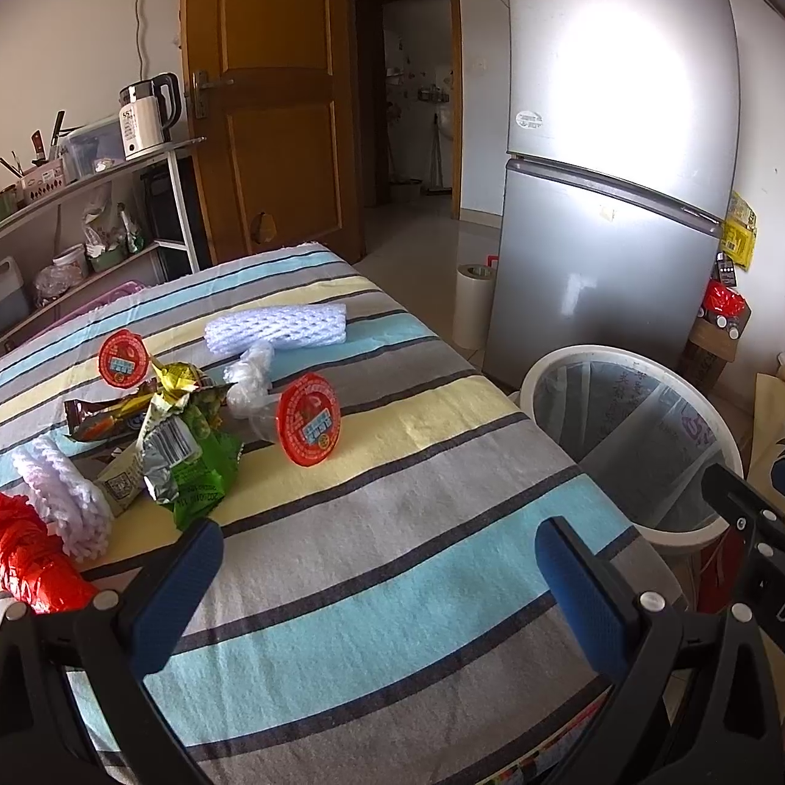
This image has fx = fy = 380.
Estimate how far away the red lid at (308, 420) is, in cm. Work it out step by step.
Physical size ≈ 4.5 cm
Edges: (298, 379), (319, 461)
Size in pixels = sqrt((319 - 298)^2 + (461 - 379)^2) = 85 px
Depth = focal length * physical size / size in pixels = 380 * 4.5 / 85 = 20.1 cm
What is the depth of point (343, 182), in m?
1.422
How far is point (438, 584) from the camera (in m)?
0.148
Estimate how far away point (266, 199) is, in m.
1.184
